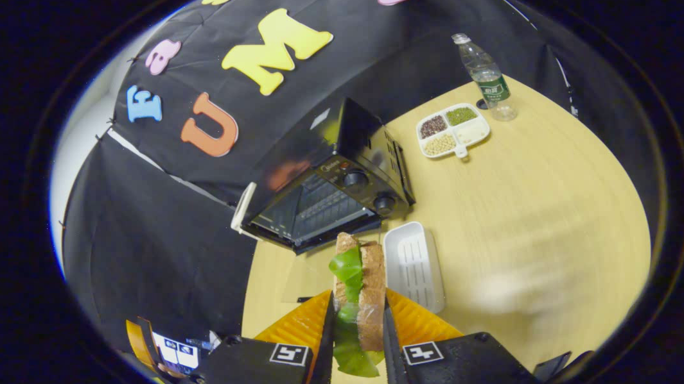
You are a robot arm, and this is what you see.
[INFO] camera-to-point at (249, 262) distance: 120 cm.
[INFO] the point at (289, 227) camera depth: 53 cm.
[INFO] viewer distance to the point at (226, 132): 77 cm.
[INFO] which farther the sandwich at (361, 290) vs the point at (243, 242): The point at (243, 242).
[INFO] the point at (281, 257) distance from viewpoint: 68 cm.
